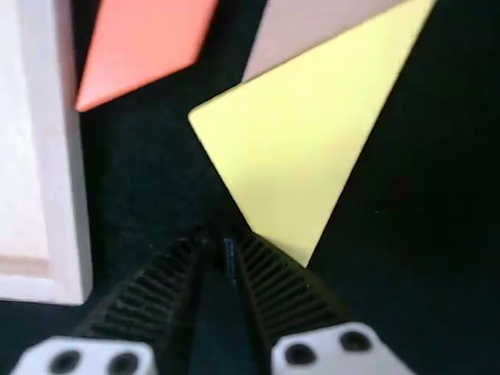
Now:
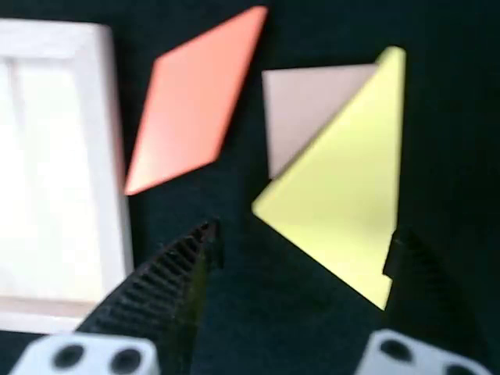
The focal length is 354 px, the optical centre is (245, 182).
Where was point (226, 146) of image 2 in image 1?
[210, 54]
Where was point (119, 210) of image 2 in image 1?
[67, 132]
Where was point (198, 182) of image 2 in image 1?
[172, 102]
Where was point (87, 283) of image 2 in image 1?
[27, 231]
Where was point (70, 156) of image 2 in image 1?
[7, 56]
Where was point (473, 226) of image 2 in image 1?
out of view
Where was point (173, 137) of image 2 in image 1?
[140, 30]
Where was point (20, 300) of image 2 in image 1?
out of view
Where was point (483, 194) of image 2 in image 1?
out of view
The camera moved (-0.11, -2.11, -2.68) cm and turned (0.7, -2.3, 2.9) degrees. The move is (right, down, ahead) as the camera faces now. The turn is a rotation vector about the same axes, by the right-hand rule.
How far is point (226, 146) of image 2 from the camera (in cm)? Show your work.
Same point in image 1: (210, 54)
Lens distortion: small
Corrected for the turn = (210, 54) rotated by (-0.7, 2.3, -2.9) degrees = (218, 61)
Parallax in y = 61 - 146 = -85 px
Pixels from centre = 61 - 182 = -121 px
Depth = (focal length * move down - pixels from centre * move ahead) / parallax = (354 * (-2.11) - (-121) * (-2.68)) / (-85) = (-746.94 - 324.28) / (-85) = -1071.22 / (-85) = 12.6 cm
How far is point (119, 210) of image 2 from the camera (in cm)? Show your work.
Same point in image 1: (67, 132)
Lens distortion: small
Corrected for the turn = (67, 132) rotated by (-0.7, 2.3, -2.9) degrees = (83, 146)
Parallax in y = 146 - 210 = -64 px
Pixels from centre = 146 - 182 = -36 px
Depth = (focal length * move down - pixels from centre * move ahead) / parallax = (354 * (-2.11) - (-36) * (-2.68)) / (-64) = (-746.94 - 96.48) / (-64) = -843.42 / (-64) = 13.2 cm
